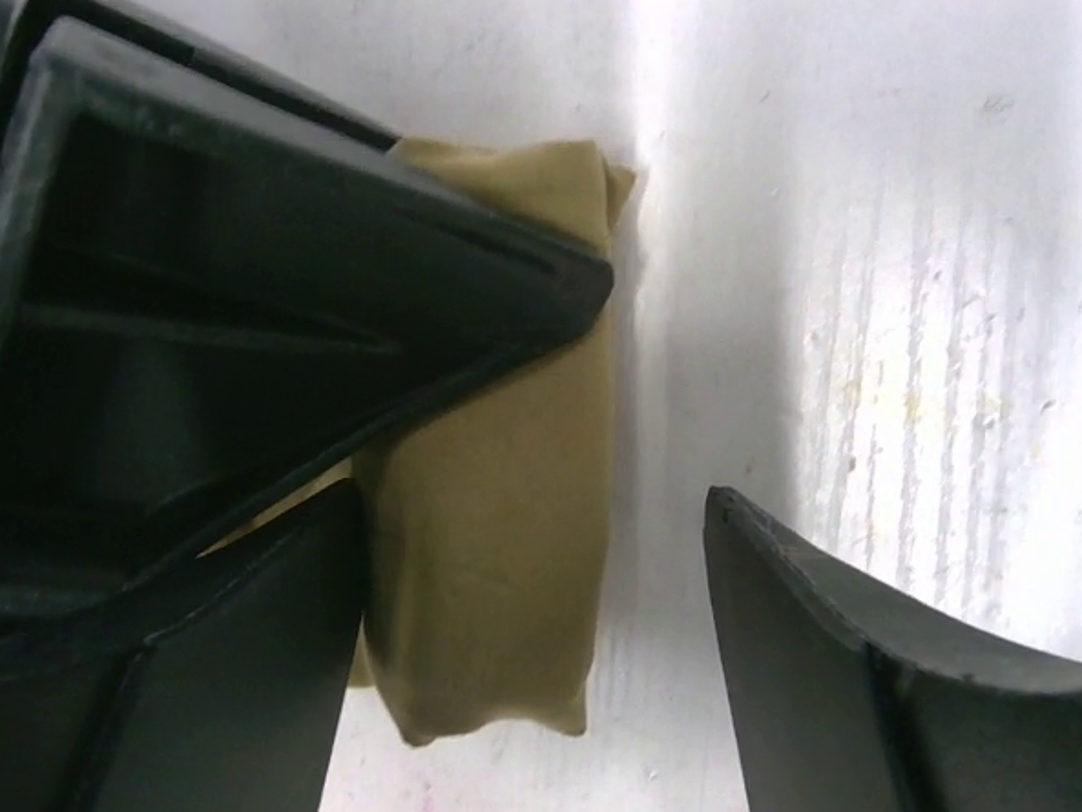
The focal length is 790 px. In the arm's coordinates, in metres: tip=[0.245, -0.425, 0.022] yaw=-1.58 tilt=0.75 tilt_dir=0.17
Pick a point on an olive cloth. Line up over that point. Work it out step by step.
Olive cloth: pixel (489, 484)
Going straight down, the gripper lands at: (535, 501)
Offset right in the image: about -0.003 m
Offset up in the image: about 0.009 m
Image right, in the arm's axes = (cos(yaw), sin(yaw)) = (cos(-1.58), sin(-1.58)) = (-0.009, -1.000)
Image up, in the arm's axes = (-sin(yaw), cos(yaw)) = (1.000, -0.009)
Move = offset right * image right + offset up * image up = -0.003 * (-0.009, -1.000) + 0.009 * (1.000, -0.009) = (0.009, 0.003) m
Goal = tip + move = (0.245, -0.425) + (0.009, 0.003) = (0.254, -0.422) m
Length of the move = sqrt(0.009^2 + 0.003^2) = 0.009 m
Lined up already (within 0.02 m)? 0.009 < 0.02, so yes
